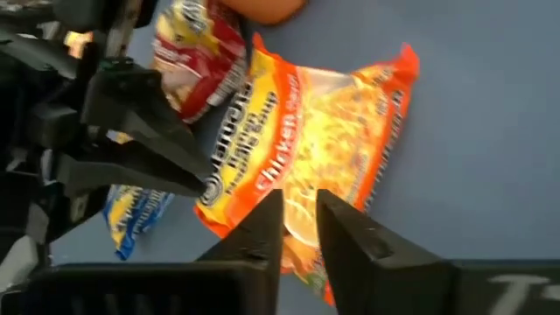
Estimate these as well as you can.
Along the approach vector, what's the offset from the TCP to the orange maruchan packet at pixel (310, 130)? 2.0 inches.
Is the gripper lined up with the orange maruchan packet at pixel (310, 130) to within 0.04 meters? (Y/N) Y.
